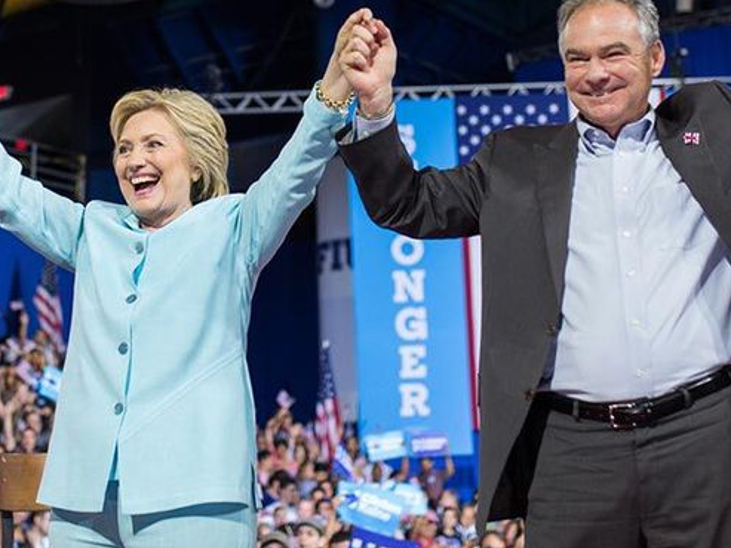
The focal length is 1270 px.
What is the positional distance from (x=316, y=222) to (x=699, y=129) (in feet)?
40.8

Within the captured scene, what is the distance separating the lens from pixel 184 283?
2044 millimetres

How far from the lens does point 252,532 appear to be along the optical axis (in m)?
1.98

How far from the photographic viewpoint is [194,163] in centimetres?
220

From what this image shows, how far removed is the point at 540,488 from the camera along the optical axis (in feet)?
6.21

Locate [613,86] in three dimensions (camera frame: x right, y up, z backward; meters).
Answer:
(0.39, 0.29, -1.98)

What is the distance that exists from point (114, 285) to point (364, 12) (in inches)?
23.4

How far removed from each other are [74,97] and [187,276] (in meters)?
12.4

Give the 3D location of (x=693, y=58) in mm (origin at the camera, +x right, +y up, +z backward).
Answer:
(3562, 2347, -13697)

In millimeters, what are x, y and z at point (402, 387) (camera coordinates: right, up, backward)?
(309, -945, -10598)

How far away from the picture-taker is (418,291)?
425 inches

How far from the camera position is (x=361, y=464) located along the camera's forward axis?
10.3 m

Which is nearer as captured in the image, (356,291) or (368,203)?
(368,203)

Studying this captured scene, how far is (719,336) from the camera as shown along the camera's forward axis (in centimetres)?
188

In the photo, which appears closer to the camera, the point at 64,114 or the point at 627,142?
the point at 627,142

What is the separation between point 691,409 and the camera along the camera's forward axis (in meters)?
1.86

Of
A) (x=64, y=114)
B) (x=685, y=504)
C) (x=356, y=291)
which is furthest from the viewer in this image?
(x=64, y=114)

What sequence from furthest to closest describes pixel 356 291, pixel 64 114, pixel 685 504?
pixel 64 114 → pixel 356 291 → pixel 685 504

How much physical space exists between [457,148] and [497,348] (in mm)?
9189

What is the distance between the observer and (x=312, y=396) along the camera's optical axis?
1486cm

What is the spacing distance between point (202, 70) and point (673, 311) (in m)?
13.2

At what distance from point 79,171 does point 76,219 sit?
11693 mm
